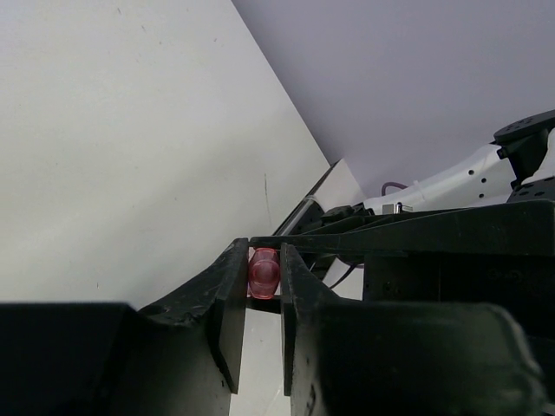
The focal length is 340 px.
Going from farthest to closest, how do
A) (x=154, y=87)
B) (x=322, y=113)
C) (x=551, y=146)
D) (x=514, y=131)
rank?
(x=322, y=113)
(x=154, y=87)
(x=514, y=131)
(x=551, y=146)

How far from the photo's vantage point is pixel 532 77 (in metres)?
0.56

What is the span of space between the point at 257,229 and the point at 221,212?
7.0 centimetres

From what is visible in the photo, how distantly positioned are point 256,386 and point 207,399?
42.9 cm

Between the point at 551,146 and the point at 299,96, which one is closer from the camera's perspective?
the point at 551,146

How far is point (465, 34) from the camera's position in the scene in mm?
576

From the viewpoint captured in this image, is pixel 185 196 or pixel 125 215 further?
pixel 185 196

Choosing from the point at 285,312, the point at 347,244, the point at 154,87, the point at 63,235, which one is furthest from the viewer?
the point at 154,87

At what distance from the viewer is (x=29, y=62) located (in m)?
0.37

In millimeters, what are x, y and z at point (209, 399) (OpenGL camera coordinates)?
(-14, -38, -68)

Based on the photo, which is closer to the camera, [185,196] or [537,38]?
[185,196]

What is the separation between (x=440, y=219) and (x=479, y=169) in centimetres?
37.2

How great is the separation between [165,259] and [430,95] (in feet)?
1.85

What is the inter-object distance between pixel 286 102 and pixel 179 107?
285 millimetres

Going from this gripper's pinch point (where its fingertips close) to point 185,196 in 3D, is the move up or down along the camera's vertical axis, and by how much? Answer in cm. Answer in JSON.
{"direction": "up", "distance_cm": 3.7}

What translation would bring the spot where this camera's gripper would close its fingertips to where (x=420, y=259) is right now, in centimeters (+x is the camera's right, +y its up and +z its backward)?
(7.8, -0.8, -2.3)

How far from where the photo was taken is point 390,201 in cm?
49.4

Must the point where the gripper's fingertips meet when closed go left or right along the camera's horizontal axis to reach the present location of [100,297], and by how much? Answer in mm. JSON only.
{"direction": "left", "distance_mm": 176}

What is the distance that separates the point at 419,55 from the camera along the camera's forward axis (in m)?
0.62

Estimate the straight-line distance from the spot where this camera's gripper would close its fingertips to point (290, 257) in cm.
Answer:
3.1

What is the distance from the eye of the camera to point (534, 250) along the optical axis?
122 millimetres

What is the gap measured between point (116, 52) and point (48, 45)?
0.08m

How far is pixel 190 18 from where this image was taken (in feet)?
1.91

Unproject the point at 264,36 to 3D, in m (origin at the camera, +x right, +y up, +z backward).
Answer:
(-0.029, 0.377, -0.732)

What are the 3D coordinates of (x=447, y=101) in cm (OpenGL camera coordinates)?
(32.2, 20.7, -63.9)

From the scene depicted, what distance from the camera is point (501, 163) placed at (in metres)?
0.44

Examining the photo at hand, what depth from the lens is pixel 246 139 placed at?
1.937 ft
